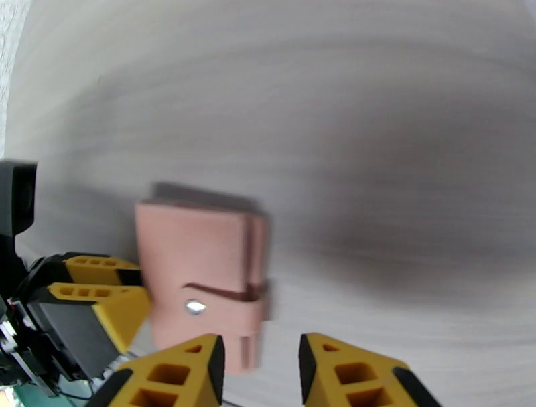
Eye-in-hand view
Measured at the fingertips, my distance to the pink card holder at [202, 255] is 7 cm.
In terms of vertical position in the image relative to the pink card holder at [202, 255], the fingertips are further down.
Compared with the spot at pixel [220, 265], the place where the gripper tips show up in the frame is lower.
